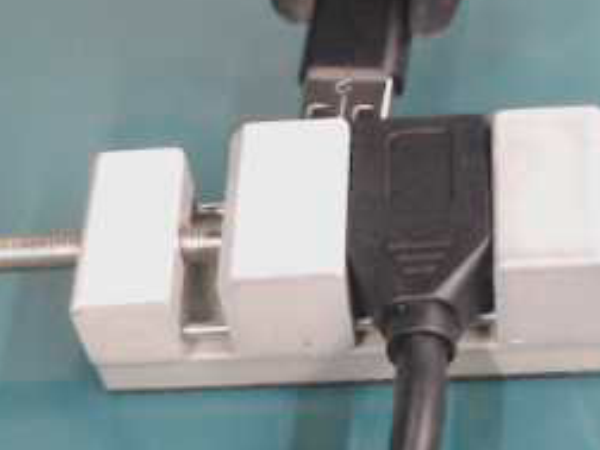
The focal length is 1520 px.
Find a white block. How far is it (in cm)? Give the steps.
Position in the image: (284, 289)
Endpoints: (281, 122), (286, 356)
Size in pixels = sqrt((286 - 281)^2 + (356 - 122)^2) = 234 px
Actual size: about 2.6 cm
Distance = focal length * actual size / size in pixels = 1520 * 2.6 / 234 = 16.9 cm
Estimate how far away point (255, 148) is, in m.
0.171
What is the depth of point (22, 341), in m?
0.190
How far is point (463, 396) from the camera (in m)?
0.177
